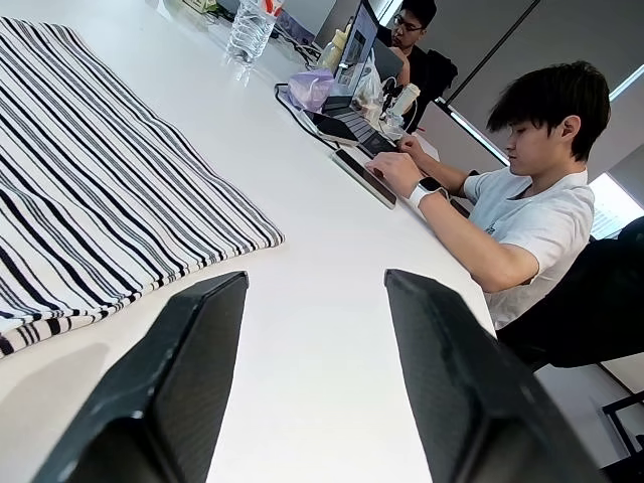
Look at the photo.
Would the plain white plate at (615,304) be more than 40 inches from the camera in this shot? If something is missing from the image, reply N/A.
N/A
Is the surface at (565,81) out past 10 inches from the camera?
Yes
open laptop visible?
Yes
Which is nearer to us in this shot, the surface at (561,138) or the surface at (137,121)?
surface at (137,121)
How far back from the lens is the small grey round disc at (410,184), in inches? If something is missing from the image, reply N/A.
N/A
